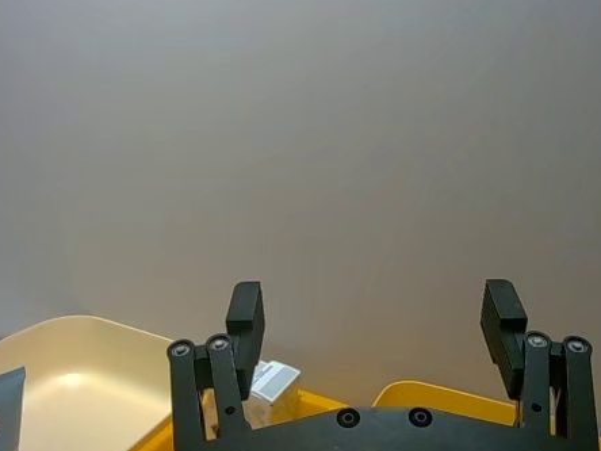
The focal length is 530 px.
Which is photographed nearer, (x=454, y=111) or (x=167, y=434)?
(x=454, y=111)

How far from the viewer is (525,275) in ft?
1.495

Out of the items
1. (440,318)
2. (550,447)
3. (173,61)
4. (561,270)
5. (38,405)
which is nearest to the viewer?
(550,447)

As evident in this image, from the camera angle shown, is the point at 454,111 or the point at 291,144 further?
the point at 291,144

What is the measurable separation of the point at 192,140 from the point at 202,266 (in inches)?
5.55

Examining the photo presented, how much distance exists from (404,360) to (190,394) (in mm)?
418

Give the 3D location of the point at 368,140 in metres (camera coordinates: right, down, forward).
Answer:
(0.064, -0.080, 0.489)

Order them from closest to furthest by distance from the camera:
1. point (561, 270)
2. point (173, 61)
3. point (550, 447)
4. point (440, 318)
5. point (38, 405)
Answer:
1. point (550, 447)
2. point (561, 270)
3. point (440, 318)
4. point (173, 61)
5. point (38, 405)

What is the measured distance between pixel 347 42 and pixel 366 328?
27.8 centimetres

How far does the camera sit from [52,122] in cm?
65.9

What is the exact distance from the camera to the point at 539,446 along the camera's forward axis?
0.373ft

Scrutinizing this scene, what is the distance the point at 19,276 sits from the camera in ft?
2.463

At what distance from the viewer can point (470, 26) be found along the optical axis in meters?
0.425

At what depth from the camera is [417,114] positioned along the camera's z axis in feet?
1.520

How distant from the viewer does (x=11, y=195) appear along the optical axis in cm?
72.1

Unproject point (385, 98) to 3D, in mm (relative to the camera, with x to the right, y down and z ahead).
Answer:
(77, -115, 472)

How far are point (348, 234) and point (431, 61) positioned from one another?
181 mm

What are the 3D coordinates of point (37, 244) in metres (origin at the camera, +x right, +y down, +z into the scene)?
(-0.342, 0.024, 0.721)

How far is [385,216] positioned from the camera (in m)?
0.500

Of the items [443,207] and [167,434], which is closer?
[443,207]

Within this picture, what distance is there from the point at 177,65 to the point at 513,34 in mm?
337

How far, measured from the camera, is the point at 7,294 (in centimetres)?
77.0
